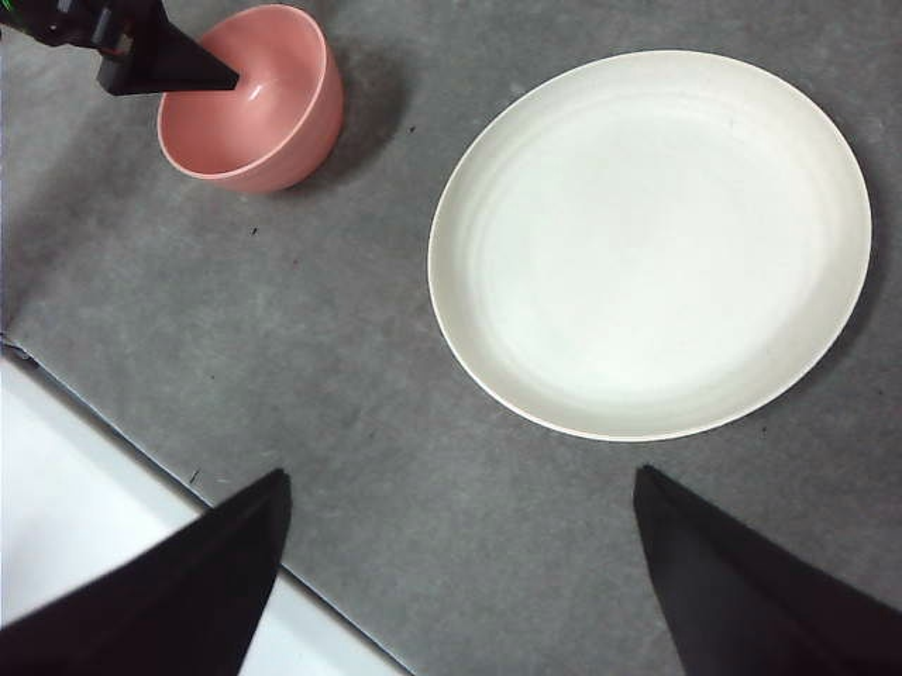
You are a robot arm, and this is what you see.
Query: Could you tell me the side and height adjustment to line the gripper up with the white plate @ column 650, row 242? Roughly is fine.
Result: Approximately 9 centimetres to the right and 0 centimetres up.
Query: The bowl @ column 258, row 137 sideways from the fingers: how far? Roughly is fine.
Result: Roughly 14 centimetres to the left for the bowl @ column 258, row 137.
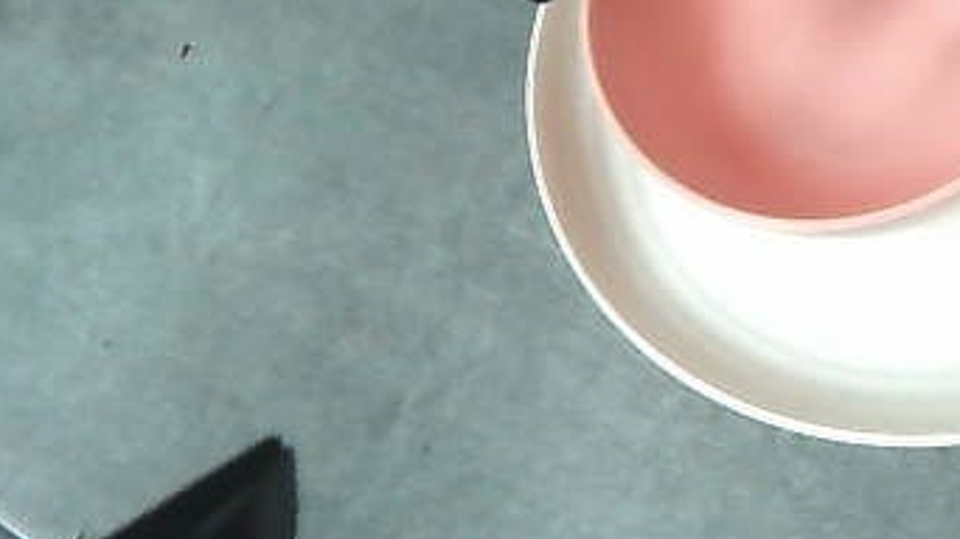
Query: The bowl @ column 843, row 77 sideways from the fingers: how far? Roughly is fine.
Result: Roughly 5 centimetres to the right for the bowl @ column 843, row 77.
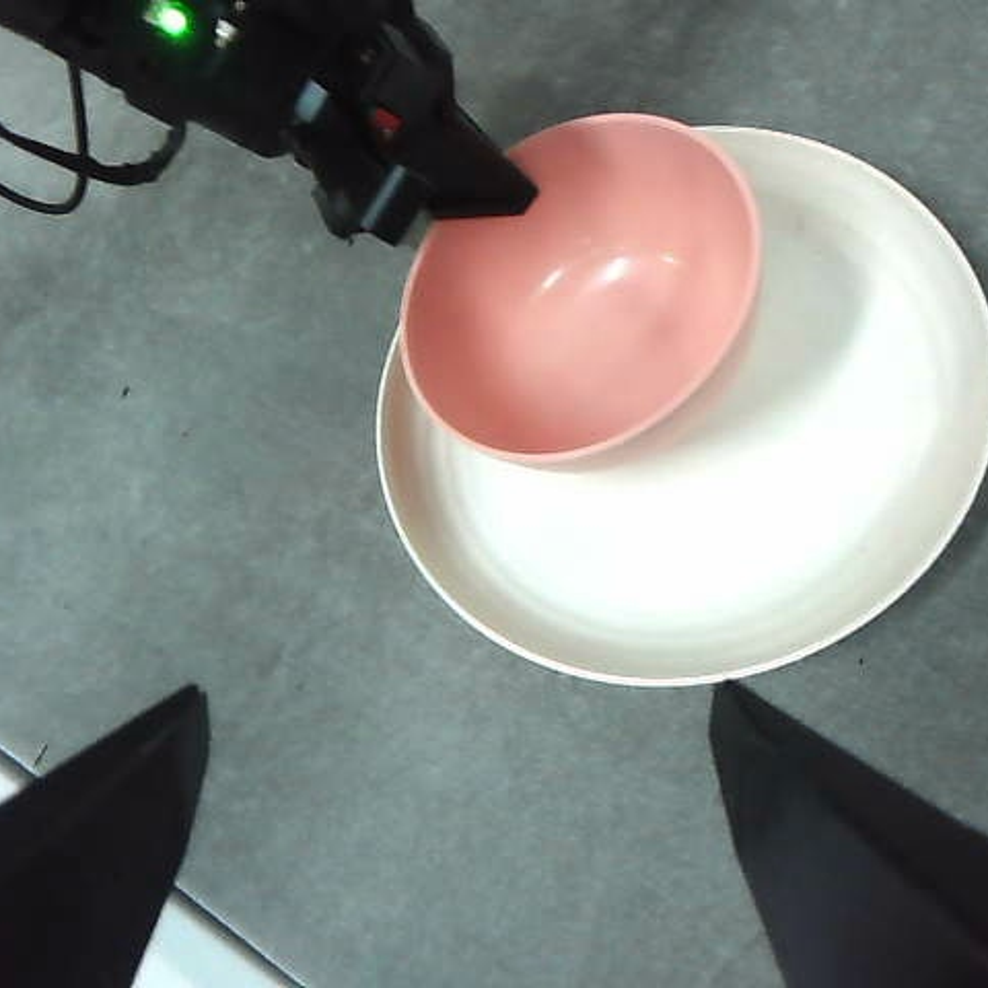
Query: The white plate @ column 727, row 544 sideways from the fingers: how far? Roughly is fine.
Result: Roughly 9 centimetres to the right for the white plate @ column 727, row 544.
